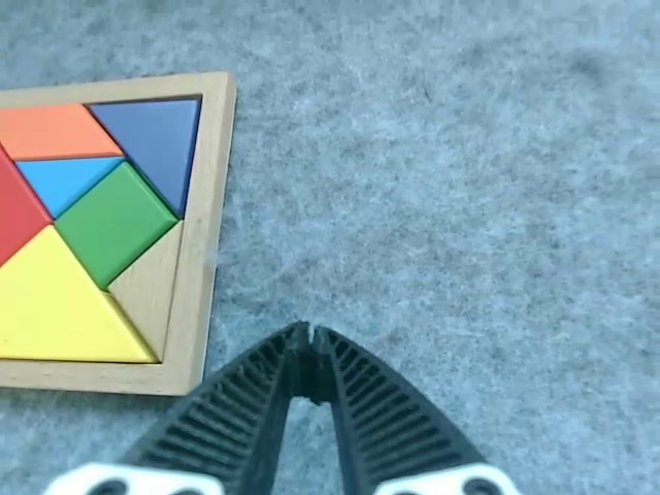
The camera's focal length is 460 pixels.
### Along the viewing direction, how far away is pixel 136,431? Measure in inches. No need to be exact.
The range from the camera to pixel 136,431 is 6 inches.

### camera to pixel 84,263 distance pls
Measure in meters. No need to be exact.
Seen from the camera, pixel 84,263 lies at a depth of 0.16 meters.

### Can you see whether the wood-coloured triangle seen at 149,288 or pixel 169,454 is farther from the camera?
When the wood-coloured triangle seen at 149,288 and pixel 169,454 are compared by camera distance, the farther is the wood-coloured triangle seen at 149,288.

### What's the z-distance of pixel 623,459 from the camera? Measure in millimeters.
From the viewpoint of this photo, pixel 623,459 is 127 millimeters away.

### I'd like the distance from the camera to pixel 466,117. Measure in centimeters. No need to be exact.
Relative to the camera, pixel 466,117 sits at a depth of 16 centimeters.

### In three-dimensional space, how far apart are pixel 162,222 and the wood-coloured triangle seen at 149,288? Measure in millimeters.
From pixel 162,222 to the wood-coloured triangle seen at 149,288 it is 23 millimeters.

